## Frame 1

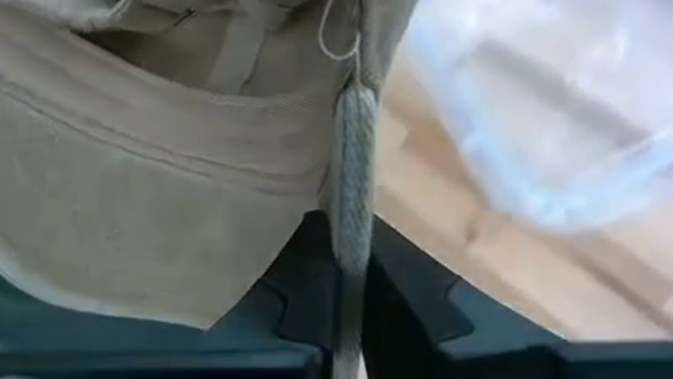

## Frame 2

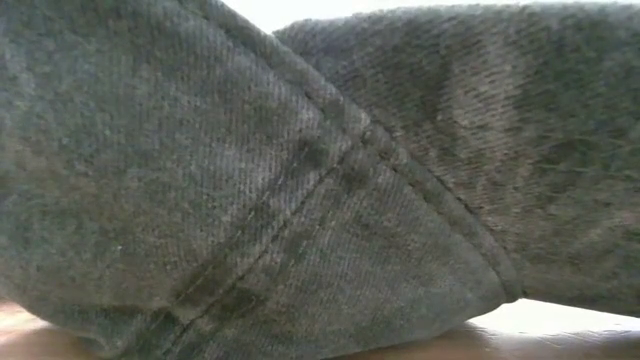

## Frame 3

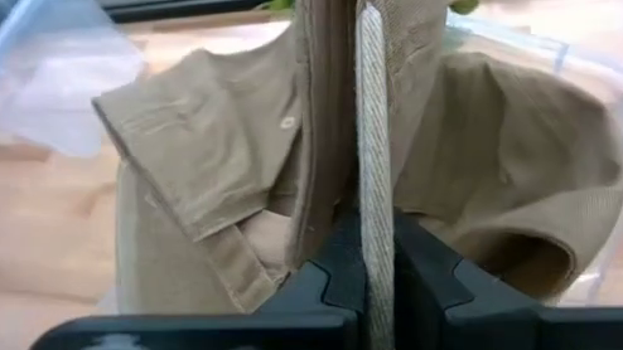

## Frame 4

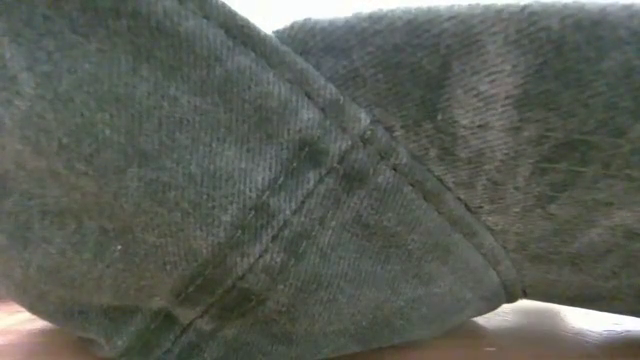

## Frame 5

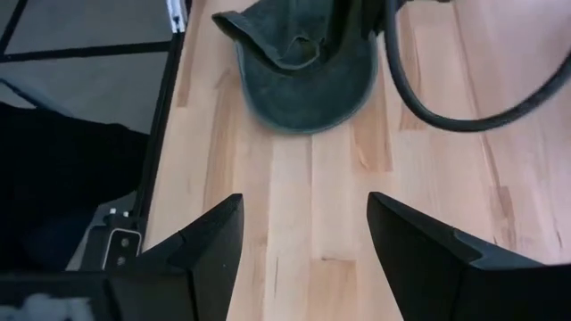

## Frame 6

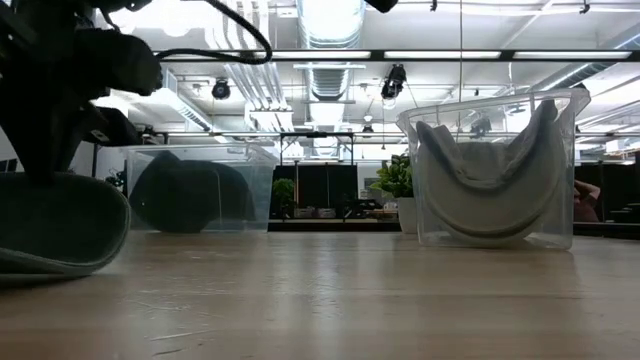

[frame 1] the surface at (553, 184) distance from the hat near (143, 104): 11.4 inches
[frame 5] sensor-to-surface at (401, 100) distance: 13.6 inches
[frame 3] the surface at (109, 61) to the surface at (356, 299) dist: 19.4 inches
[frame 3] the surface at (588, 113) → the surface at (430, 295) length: 6.4 inches
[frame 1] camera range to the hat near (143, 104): 6.0 inches
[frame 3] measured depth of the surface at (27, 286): 17.3 inches
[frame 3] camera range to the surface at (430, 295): 2.5 inches
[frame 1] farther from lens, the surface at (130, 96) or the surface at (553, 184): the surface at (553, 184)
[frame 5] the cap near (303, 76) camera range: 13.8 inches
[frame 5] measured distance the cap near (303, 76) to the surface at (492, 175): 9.1 inches
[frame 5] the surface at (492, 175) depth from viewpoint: 11.8 inches
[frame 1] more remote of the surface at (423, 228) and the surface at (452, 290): the surface at (423, 228)
